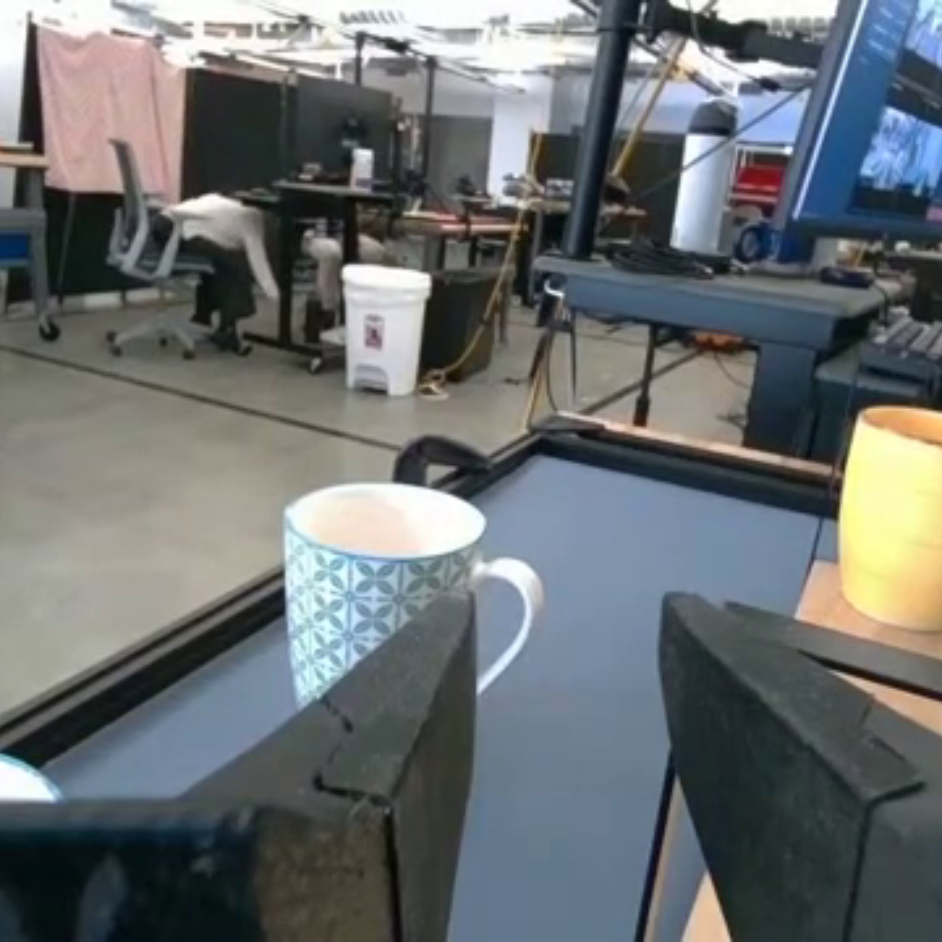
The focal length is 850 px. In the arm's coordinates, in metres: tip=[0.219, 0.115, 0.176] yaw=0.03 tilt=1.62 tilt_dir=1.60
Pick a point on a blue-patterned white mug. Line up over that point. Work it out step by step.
Blue-patterned white mug: pixel (385, 590)
Going straight down, the gripper lands: below the image
Error right in the image ≈ -0.043 m
Error up in the image ≈ 0.191 m
Image right, in the arm's axes = (cos(yaw), sin(yaw)) = (cos(0.03), sin(0.03)) = (1.000, 0.030)
Image up, in the arm's axes = (-sin(yaw), cos(yaw)) = (-0.030, 1.000)
Move = error right × image right + error up × image up = -0.043 × (1.000, 0.030) + 0.191 × (-0.030, 1.000) = (-0.049, 0.190) m
New position = tip + move = (0.219, 0.115) + (-0.049, 0.190) = (0.170, 0.305) m
Length of the move = √((-0.049)² + 0.190²) = 0.196 m
Already lined up (within 0.02 m)? 0.196 ≥ 0.02, so no
